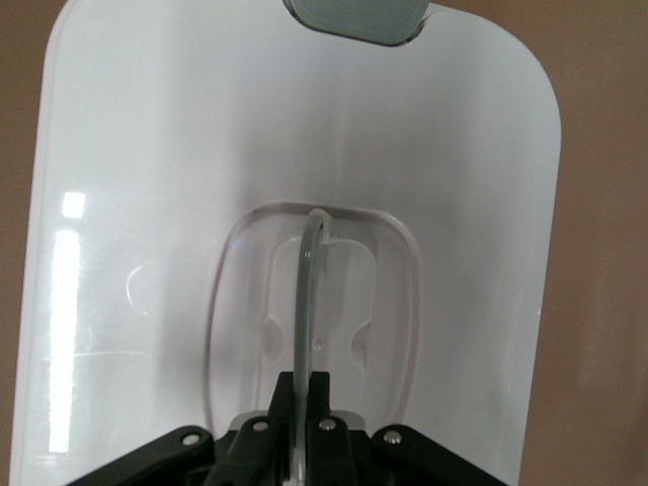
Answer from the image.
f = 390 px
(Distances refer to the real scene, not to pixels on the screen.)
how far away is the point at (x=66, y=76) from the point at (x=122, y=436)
18.0 cm

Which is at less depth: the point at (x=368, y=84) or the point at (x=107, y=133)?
The point at (x=107, y=133)

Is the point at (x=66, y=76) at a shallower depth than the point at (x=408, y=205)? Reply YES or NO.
YES

